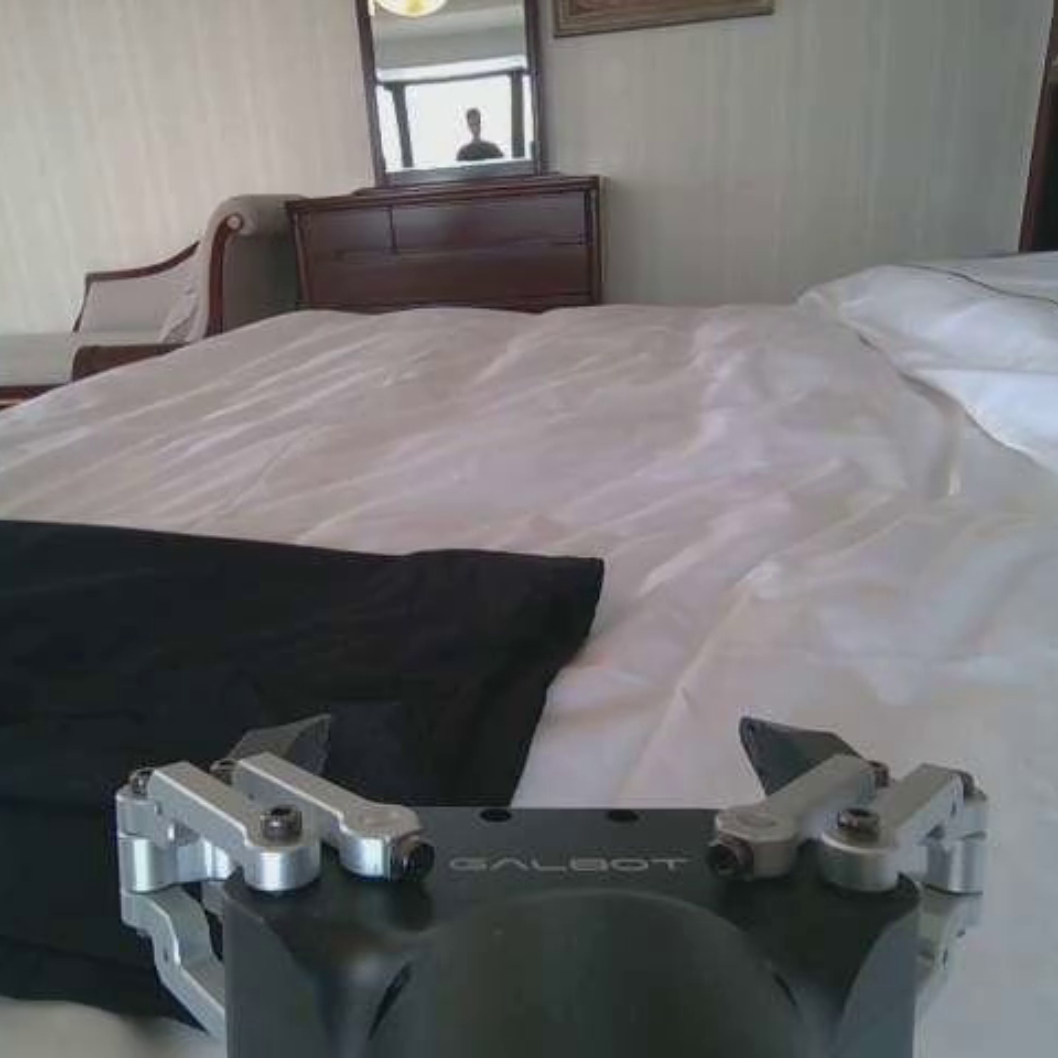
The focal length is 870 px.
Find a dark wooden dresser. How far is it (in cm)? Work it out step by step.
Position in the image: (448, 247)
Edges: (295, 263), (601, 239)
Size in the image = √((601 − 295)² + (263 − 239)²) = 307 px
Physical size ≈ 115.4 cm
Depth = focal length × physical size / size in the image = 870 × 115.4 / 307 = 327.0 cm
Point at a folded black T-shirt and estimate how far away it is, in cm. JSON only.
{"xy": [135, 684], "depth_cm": 44.1}
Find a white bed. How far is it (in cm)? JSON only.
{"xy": [774, 552], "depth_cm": 54.1}
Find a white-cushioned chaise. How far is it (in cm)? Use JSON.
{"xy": [45, 342], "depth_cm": 370.1}
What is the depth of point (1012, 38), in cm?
304.6
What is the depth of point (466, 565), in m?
0.534
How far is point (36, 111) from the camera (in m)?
3.707
